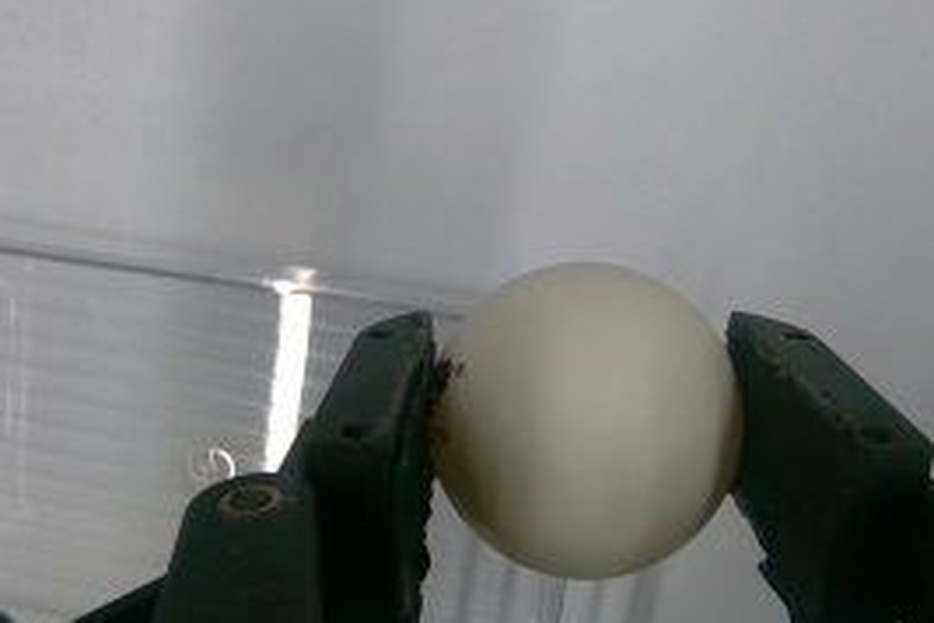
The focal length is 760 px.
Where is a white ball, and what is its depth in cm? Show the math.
Pixel: (589, 404)
Edges: (435, 420), (739, 420)
Apparent span = 739 − 435 = 304 px
Actual span ≈ 3.3 cm
Distance = focal length × actual span ÷ apparent span = 760 × 3.3 ÷ 304 = 8.2 cm
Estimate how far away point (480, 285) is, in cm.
25.9
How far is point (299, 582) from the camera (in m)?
0.055
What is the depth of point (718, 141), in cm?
24.2
